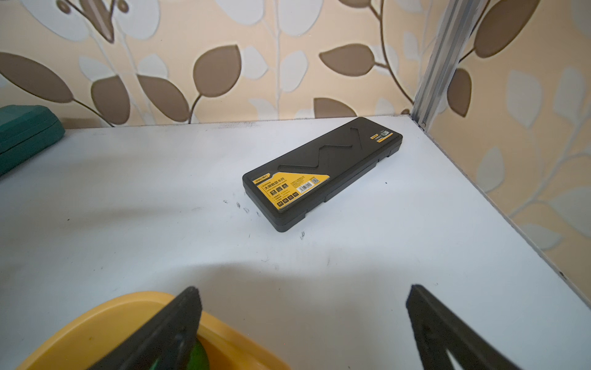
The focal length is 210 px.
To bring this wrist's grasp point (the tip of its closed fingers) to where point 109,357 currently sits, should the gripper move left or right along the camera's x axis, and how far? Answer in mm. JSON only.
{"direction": "left", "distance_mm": 60}

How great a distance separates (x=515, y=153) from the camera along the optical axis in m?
0.261

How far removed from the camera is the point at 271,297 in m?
0.186

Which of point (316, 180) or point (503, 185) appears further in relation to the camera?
point (503, 185)

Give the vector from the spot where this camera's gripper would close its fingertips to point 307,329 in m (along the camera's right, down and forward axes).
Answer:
(0.006, 0.062, 0.074)

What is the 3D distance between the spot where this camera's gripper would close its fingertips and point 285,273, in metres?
0.112

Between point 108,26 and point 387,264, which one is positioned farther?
point 108,26

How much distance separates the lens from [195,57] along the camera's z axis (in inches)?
14.78

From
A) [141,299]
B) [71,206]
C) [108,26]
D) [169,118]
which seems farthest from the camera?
[169,118]

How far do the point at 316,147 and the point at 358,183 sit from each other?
7.8cm

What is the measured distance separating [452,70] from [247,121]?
15.16 inches

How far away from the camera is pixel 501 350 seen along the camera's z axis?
16.0 cm

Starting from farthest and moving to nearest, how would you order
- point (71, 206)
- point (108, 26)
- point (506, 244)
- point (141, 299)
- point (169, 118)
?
point (169, 118), point (108, 26), point (71, 206), point (506, 244), point (141, 299)

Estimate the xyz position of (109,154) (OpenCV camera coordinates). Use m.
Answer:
(-0.325, -0.043, 0.350)

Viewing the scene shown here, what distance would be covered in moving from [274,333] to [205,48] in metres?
0.418

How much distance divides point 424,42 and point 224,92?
39.0 cm

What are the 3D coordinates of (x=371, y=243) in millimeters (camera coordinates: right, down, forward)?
(77, 62, 225)

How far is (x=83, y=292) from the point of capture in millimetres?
190

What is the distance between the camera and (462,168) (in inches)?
13.20

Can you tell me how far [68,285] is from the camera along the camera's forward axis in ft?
0.638

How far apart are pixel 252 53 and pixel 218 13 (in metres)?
0.074

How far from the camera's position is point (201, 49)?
1.207 ft

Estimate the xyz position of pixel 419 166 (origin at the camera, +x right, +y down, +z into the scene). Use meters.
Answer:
(0.188, -0.022, 0.327)

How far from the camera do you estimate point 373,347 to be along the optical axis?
16.2 cm

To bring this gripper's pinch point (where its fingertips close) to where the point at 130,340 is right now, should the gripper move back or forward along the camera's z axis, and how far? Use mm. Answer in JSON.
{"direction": "back", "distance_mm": 25}

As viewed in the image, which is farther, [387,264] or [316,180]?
[316,180]
